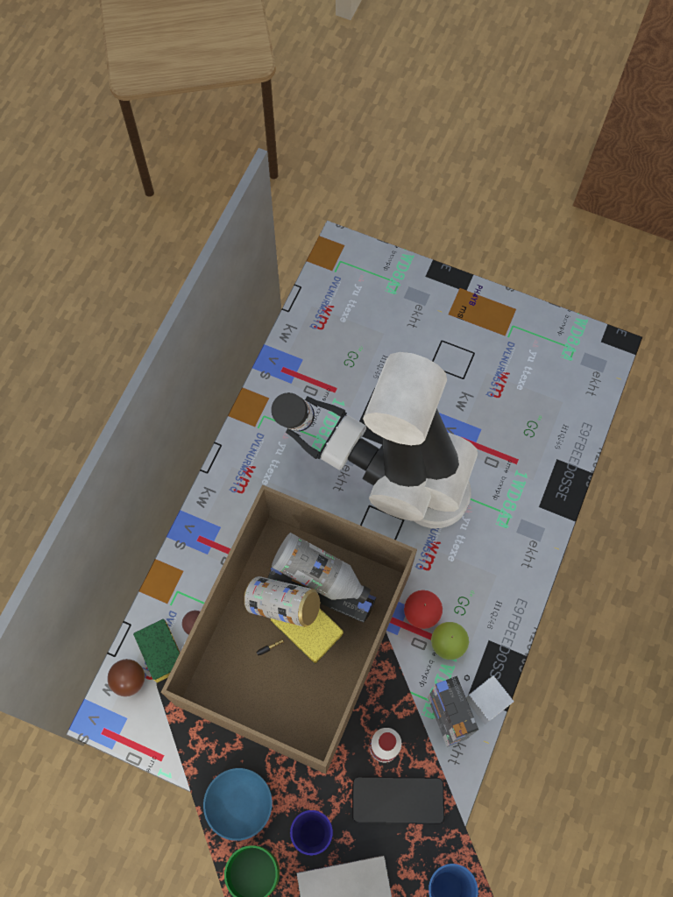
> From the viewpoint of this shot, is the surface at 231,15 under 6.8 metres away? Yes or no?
yes
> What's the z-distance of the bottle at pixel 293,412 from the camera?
It's roughly 1.80 metres from the lens.
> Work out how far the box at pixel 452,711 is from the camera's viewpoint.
Somewhere near 1.73 metres.
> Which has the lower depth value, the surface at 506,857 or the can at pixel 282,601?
The can at pixel 282,601 sits closer.
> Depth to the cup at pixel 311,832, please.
It's about 1.81 metres away.
